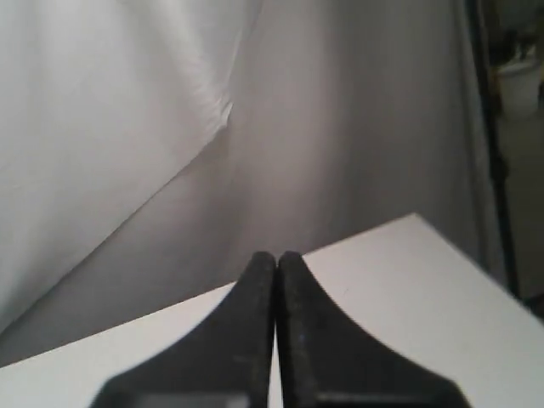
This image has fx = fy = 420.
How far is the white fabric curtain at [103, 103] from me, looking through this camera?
~75.9 centimeters.
